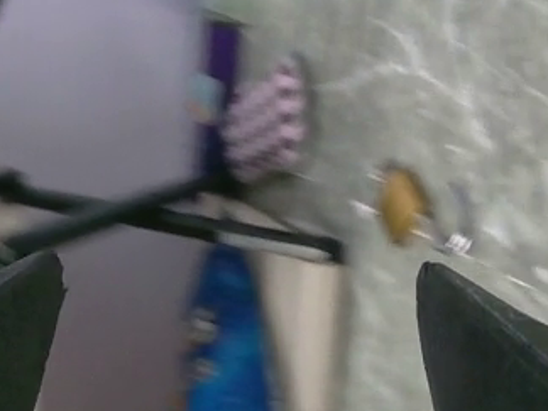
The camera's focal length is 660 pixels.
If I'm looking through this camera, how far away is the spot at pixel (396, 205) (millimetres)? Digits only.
392

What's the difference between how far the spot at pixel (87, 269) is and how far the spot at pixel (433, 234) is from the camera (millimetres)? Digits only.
294

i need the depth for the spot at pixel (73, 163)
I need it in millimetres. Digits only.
666

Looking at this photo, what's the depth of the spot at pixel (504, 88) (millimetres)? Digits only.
321

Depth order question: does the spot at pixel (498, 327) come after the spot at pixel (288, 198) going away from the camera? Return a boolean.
false

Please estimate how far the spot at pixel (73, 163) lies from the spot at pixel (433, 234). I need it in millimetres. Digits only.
417

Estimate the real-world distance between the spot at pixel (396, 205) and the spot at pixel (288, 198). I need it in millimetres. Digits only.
175

